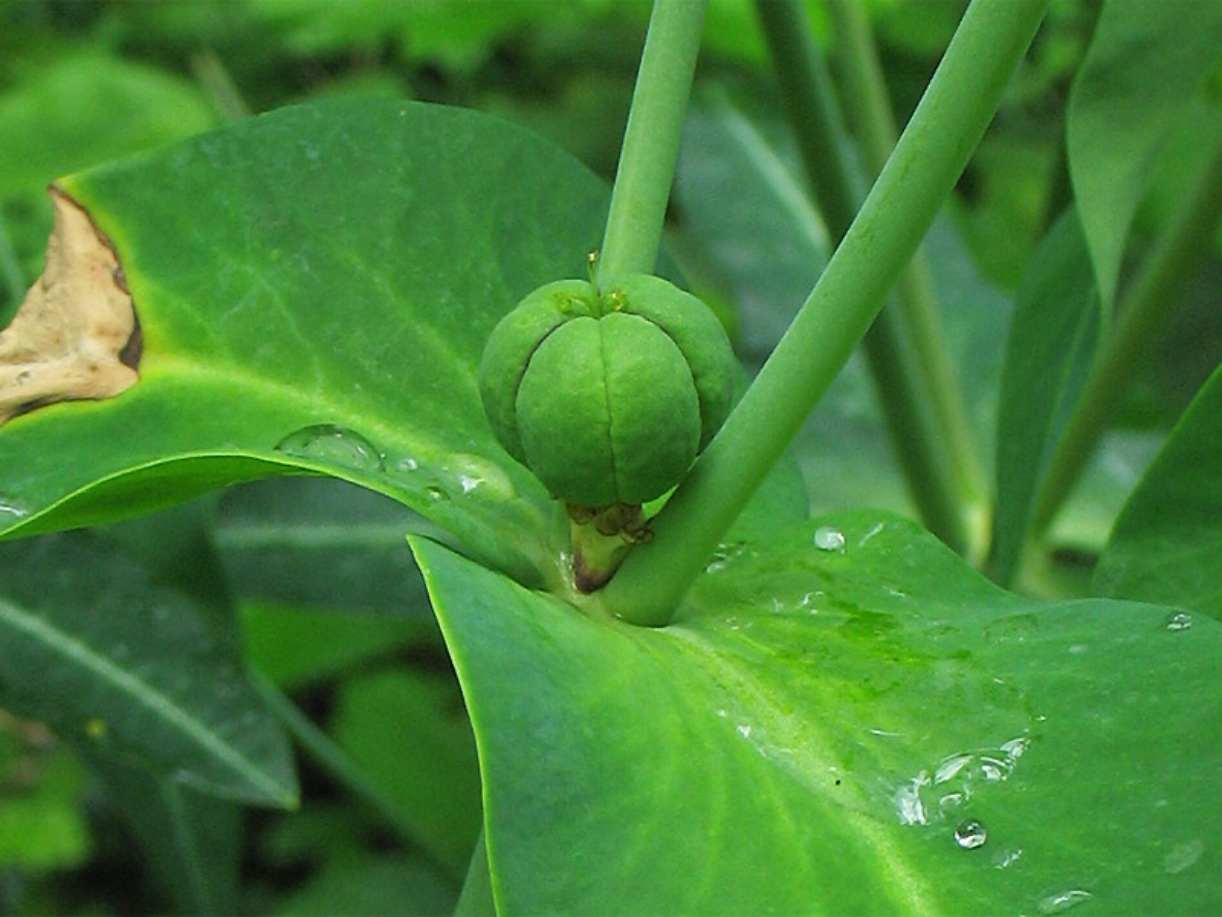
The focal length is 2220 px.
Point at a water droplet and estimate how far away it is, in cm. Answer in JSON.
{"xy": [955, 783], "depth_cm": 11.0}
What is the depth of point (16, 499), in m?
0.118
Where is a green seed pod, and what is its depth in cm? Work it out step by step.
Pixel: (608, 385)
Endpoints: (483, 401), (730, 370)
Size in the image = √((730 − 483)² + (401 − 370)²) = 249 px
Physical size ≈ 1.3 cm
Depth = focal length × physical size ÷ size in the image = 2220 × 1.3 ÷ 249 = 11.6 cm
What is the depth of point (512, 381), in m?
0.116
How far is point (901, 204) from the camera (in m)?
0.113
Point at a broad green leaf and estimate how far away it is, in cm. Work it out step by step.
Pixel: (1042, 378)
Endpoints: (999, 580), (1076, 213)
Size in the image = √((1076 − 999)² + (580 − 213)²) = 375 px
Physical size ≈ 2.7 cm
Depth = focal length × physical size ÷ size in the image = 2220 × 2.7 ÷ 375 = 16.0 cm
